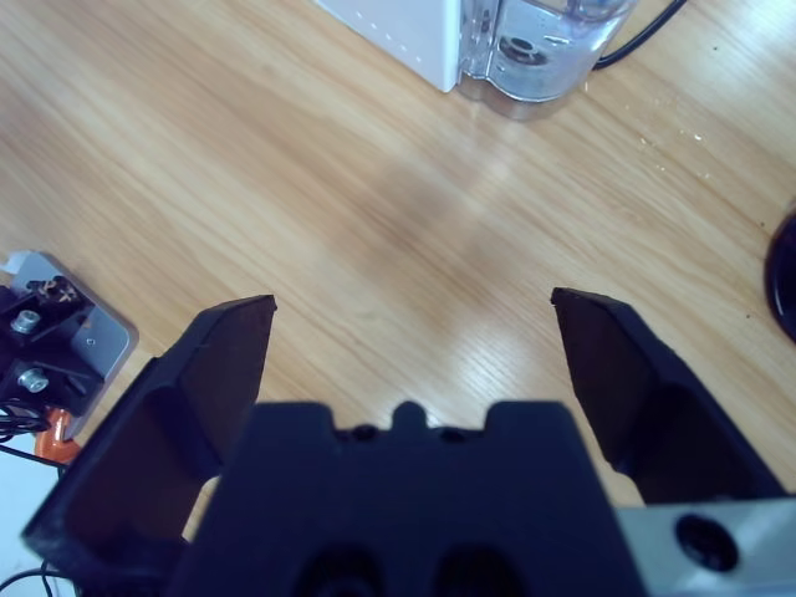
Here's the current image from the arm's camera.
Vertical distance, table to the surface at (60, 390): 2 centimeters
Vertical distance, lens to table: 26 centimeters
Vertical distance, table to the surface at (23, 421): 4 centimeters
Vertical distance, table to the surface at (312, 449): 21 centimeters
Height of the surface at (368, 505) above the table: 22 centimeters
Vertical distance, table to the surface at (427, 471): 21 centimeters
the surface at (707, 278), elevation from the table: 0 centimeters
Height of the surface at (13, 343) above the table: 4 centimeters
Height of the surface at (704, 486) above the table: 19 centimeters
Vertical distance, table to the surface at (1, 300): 2 centimeters
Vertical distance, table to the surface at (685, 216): 0 centimeters
